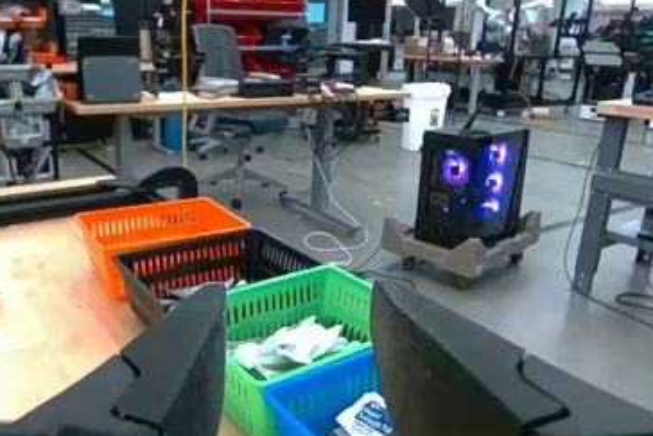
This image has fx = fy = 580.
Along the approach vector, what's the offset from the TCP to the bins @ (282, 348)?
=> 242 mm
